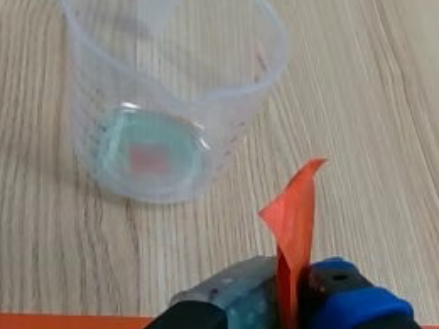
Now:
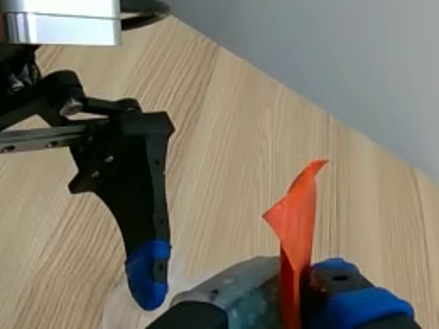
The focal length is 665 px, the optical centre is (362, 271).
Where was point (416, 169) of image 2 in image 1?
out of view
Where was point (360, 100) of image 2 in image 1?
out of view
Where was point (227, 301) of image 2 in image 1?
on the gripper
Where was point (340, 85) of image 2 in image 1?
out of view
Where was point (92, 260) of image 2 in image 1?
out of view
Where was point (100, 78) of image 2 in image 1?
out of view
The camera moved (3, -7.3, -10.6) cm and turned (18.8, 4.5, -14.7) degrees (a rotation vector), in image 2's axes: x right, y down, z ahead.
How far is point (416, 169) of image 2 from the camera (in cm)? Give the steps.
Same point in image 1: out of view, so can't triangulate
Depth: about 97.7 cm
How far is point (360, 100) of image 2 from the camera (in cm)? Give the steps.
Same point in image 1: out of view, so can't triangulate
Depth: about 100.6 cm
